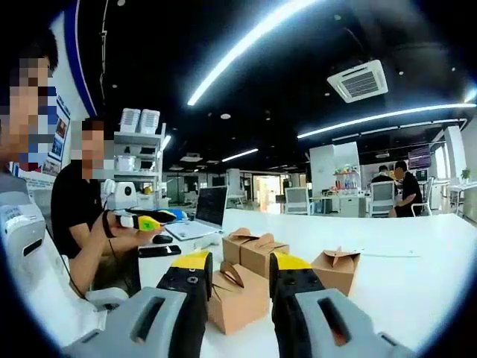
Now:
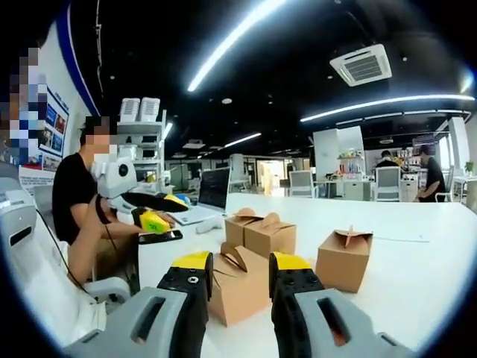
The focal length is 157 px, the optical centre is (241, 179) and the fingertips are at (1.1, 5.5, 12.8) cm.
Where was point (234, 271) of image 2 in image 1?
[232, 287]
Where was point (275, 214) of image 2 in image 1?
[270, 234]
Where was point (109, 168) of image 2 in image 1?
[118, 189]
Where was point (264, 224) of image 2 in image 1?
[259, 243]
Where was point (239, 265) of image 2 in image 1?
[236, 281]
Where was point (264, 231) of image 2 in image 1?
[260, 250]
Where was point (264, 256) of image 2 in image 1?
[258, 273]
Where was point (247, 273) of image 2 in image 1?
[243, 288]
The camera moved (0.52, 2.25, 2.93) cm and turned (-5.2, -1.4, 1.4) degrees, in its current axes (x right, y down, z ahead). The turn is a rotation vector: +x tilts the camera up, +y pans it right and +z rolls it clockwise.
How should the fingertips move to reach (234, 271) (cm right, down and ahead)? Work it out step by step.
Match in image 1: (232, 287)
Lens distortion: too large to triangulate
Estimated depth ≈ 18.5 cm
Right of the camera ≈ -0.8 cm
Down from the camera ≈ 12.3 cm
From the fingertips = (right, down, depth) − fingertips = (-0.8, 12.3, 18.5) − (1.1, 5.5, 12.8) = (-1.9, 6.8, 5.7) cm
Is that point where the fingertips would close? no
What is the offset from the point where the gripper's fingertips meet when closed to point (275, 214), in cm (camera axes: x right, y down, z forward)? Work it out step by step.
Match in image 1: (270, 234)
Lens distortion: small
Without the rotation = (270, 234) rotated by (5.2, 1.4, -1.4) degrees = (274, 218)
Parallax in y = 218 − 214 = 4 px, too small to triangulate
Estimated depth ≈ 37.9 cm
Right of the camera ≈ 8.5 cm
Down from the camera ≈ 8.6 cm
From the fingertips = (right, down, depth) − fingertips = (8.5, 8.6, 37.9) − (1.1, 5.5, 12.8) = (7.4, 3.1, 25.1) cm
Is that point where the fingertips would close? no
